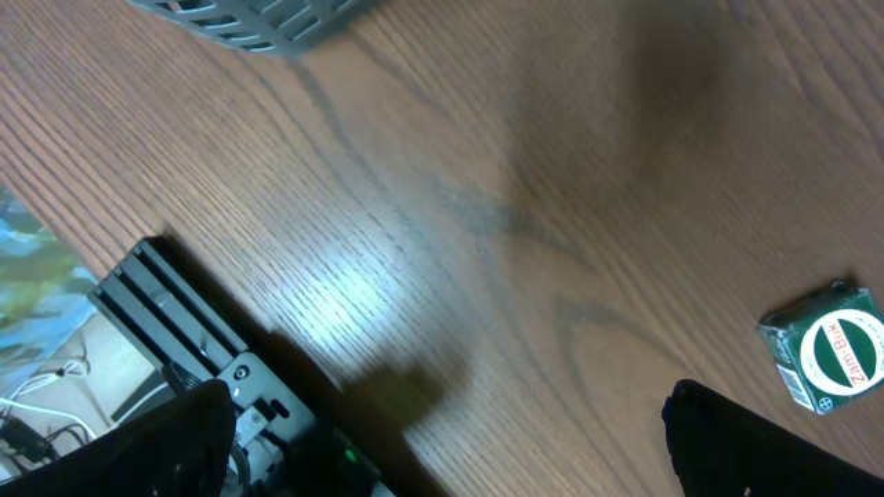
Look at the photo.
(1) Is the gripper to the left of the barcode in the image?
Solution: yes
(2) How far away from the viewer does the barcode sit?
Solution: Roughly 29.8 cm.
